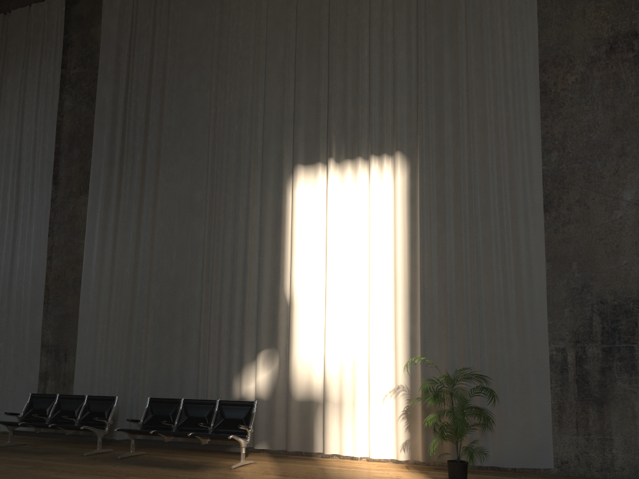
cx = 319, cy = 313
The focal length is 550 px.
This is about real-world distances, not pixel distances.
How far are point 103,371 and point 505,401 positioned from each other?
6.54 m

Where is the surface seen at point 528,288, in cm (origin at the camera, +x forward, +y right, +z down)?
(709, 271, -33)

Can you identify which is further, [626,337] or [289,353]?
[289,353]

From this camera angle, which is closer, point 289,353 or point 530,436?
point 530,436

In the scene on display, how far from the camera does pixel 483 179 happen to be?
7.48 metres

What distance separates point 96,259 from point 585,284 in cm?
789

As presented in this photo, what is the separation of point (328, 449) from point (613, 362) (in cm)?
388

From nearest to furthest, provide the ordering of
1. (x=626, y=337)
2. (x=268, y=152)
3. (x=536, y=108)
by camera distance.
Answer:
(x=626, y=337) → (x=536, y=108) → (x=268, y=152)

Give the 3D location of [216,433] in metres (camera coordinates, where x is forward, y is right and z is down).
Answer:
(7.49, -1.41, 1.64)

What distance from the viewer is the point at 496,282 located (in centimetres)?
723

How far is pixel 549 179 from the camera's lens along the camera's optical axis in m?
7.32

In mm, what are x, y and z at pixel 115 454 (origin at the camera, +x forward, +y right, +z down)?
(7941, -2959, 2048)

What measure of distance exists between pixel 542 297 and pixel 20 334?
910 centimetres

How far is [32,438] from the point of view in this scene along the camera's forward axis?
386 inches

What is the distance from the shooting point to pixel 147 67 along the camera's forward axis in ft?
32.3

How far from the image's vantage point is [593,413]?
6809 mm

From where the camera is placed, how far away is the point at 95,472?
6504 mm

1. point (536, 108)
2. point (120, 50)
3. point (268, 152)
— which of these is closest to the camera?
point (536, 108)

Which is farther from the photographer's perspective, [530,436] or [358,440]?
[358,440]

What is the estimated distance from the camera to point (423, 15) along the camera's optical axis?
810 cm

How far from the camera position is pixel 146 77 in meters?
9.83

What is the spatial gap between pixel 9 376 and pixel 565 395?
958cm

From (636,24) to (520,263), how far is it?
11.3ft
